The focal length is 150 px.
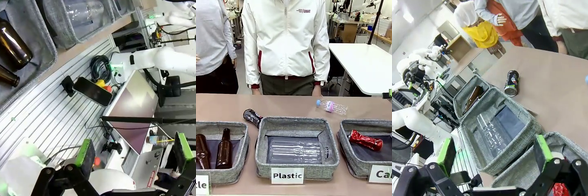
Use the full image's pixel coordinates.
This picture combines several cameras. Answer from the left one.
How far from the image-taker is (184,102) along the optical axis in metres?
3.143

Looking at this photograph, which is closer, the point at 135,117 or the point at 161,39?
the point at 135,117

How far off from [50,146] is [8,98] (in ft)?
1.075

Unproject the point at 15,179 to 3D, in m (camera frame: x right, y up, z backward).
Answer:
(-0.288, -0.274, -0.399)

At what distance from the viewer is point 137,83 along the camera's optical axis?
1081 millimetres

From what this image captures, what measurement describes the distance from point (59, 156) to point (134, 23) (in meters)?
1.752

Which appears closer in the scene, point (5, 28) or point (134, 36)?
point (5, 28)

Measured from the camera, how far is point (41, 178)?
0.286ft

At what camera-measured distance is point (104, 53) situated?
2.886ft

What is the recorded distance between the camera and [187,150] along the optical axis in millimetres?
96

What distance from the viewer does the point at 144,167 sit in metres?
0.890

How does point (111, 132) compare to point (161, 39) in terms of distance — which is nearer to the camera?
point (111, 132)

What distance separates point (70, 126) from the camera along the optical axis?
647 mm

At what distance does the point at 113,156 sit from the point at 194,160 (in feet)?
2.369

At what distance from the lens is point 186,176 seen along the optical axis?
0.229ft

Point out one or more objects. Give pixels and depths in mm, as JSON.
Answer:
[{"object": "brown bottles", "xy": [5, 36], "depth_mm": 249}]

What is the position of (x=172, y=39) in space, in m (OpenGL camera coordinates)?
(1.247, 0.992, -2.137)

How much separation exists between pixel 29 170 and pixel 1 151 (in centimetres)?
12.0
